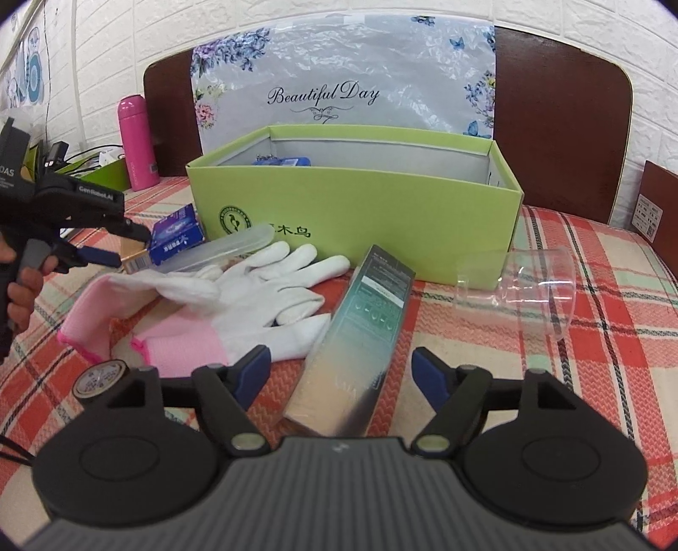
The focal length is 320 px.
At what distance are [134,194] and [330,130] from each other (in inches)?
16.08

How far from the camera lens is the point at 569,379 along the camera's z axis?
0.515 ft

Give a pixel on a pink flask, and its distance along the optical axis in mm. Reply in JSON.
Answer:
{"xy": [135, 143], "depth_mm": 475}

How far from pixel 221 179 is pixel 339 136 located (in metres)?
0.163

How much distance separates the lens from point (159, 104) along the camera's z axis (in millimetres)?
485

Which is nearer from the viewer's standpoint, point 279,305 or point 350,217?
point 279,305

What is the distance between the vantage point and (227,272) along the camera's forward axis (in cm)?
24.5

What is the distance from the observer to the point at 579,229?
29.9cm

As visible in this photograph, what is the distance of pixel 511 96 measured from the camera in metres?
0.309

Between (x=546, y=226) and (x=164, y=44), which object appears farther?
(x=164, y=44)

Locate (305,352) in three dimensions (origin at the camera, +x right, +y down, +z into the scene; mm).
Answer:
(-21, 46, 184)

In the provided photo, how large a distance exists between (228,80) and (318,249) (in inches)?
14.56

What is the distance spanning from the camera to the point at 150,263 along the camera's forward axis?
26.2cm

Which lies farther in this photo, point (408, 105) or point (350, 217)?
point (408, 105)

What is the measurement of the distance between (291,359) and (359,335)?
0.060 m

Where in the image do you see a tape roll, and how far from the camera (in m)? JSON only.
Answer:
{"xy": [99, 377], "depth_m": 0.148}

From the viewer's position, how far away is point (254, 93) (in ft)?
1.370

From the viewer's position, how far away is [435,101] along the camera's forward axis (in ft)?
1.146

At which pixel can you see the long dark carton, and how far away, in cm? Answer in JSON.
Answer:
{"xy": [360, 339], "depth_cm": 14.3}

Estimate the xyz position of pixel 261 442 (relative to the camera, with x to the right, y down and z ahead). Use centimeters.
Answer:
(-1.6, 3.4, 5.7)

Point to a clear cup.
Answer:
(526, 288)
